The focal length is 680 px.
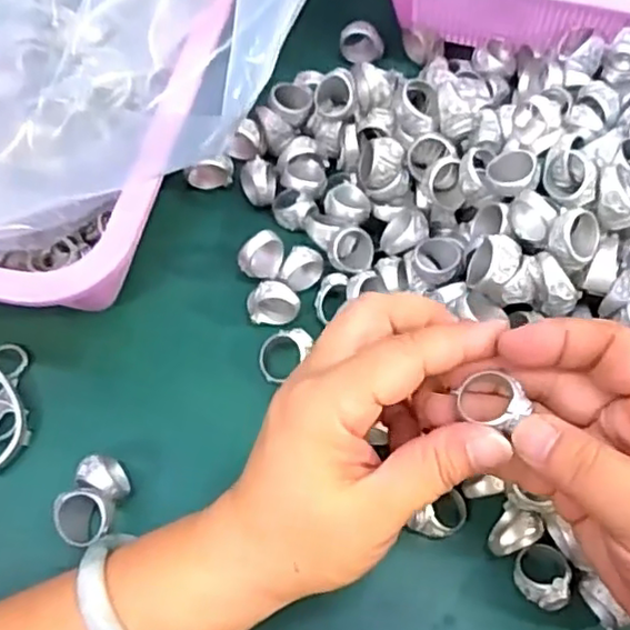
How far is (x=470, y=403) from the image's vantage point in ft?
0.814

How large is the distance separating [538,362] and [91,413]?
0.225 meters

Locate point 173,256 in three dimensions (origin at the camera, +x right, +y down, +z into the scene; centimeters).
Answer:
(-7.4, -3.0, 38.6)

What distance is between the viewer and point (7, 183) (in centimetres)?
30.9

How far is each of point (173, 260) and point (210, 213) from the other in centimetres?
3.6

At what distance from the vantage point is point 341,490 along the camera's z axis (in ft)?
0.732

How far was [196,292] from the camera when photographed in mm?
373

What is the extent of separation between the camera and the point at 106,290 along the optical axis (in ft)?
1.190

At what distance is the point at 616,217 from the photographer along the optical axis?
0.304 meters

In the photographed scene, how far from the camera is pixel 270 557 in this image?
0.742ft

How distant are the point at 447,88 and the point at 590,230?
0.335ft

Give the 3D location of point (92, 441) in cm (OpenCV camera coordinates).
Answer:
(-10.7, 6.4, 34.6)

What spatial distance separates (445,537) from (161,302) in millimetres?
189

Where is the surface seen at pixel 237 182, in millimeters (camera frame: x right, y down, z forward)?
(-41, -73, 401)

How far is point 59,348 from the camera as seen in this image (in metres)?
0.362

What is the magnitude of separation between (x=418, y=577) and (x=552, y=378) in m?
0.127

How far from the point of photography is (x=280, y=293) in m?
0.349
